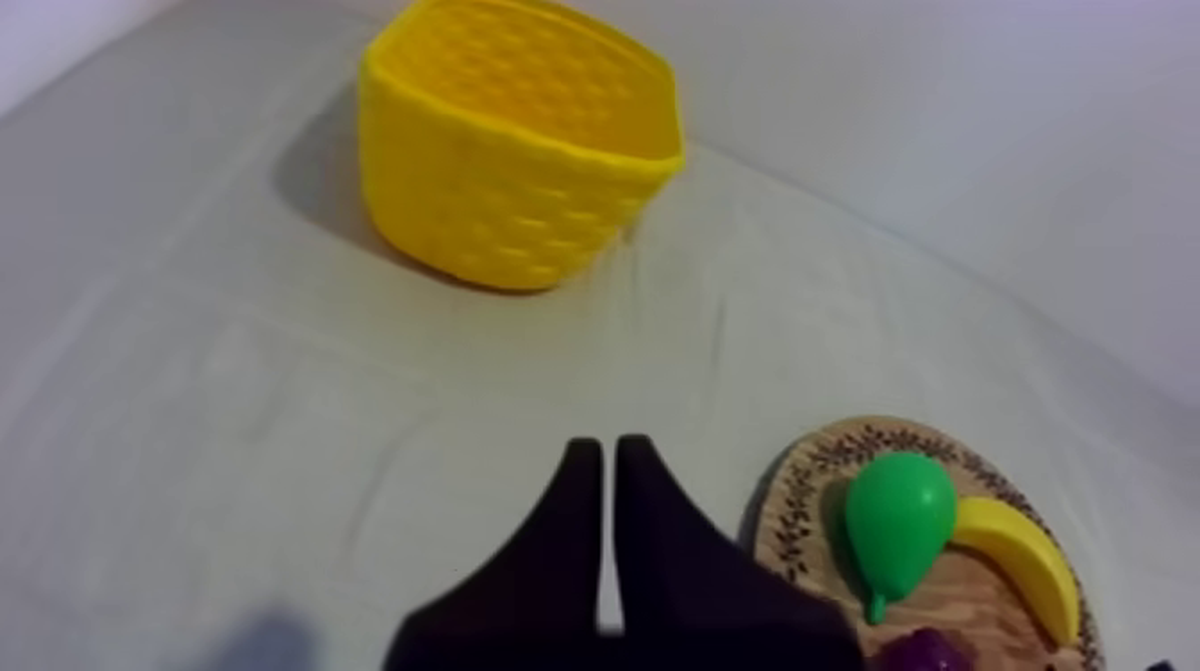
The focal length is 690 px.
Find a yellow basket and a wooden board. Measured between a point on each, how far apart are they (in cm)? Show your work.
Yellow basket: at (522, 136), depth ≈ 33.3 cm
Wooden board: at (965, 602), depth ≈ 38.1 cm
Difference in the image plane ≈ 38.9 cm
Depth difference = 38.1 - 33.3 = 4.8 cm
Total distance = sqrt(difference in the image plane^2 + depth difference^2) = sqrt(38.9^2 + 4.8^2) = 39.2 cm
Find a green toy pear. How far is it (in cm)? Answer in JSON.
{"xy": [902, 500], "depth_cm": 35.4}
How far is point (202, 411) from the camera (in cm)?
29.5
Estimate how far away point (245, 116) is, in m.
0.473
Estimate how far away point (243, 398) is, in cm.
31.0
